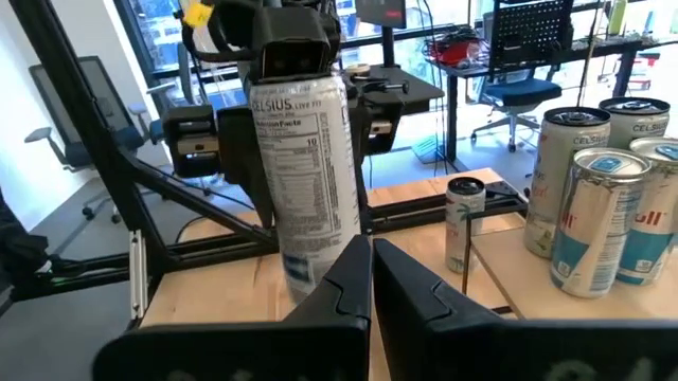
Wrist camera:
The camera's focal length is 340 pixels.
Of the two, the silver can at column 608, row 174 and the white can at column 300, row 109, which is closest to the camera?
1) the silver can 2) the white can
2)
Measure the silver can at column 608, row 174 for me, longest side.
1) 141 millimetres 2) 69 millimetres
1)
